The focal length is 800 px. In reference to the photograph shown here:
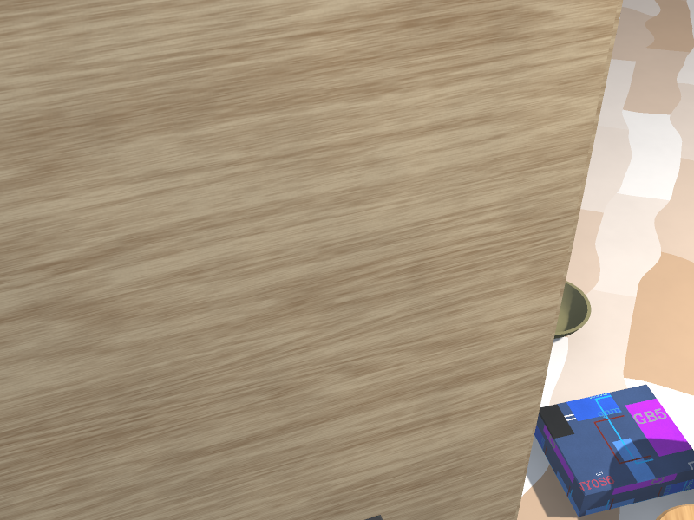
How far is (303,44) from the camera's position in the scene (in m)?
0.233

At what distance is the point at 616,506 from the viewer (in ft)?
1.827

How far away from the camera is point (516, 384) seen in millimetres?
374

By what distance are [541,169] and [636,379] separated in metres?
0.411

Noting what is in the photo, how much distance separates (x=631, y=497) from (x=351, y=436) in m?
0.292

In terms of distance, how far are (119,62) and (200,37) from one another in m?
0.023

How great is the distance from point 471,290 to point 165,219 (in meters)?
0.131

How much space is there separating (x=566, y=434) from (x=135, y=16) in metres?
0.463

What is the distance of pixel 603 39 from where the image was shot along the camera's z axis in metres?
0.268

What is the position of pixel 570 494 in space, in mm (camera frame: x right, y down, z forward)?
(157, 165, 560)

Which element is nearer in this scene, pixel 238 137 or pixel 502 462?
pixel 238 137

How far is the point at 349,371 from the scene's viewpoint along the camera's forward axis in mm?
328

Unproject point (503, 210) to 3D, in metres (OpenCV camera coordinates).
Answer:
(0.059, -0.019, 0.302)

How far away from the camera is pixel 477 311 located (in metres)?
0.333

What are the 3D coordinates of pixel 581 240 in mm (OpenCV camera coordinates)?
(232, -19, 790)

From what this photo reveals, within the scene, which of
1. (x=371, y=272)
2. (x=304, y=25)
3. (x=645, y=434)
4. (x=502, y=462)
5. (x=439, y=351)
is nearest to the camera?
(x=304, y=25)

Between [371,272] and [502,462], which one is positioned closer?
[371,272]

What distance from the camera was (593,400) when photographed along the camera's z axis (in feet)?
1.963

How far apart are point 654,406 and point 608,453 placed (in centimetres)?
6.1

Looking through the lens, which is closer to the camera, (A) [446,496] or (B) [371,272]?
(B) [371,272]

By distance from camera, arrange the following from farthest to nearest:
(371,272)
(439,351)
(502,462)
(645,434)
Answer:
(645,434) > (502,462) > (439,351) > (371,272)

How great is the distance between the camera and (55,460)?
0.303 metres

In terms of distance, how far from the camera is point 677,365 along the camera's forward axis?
660 millimetres
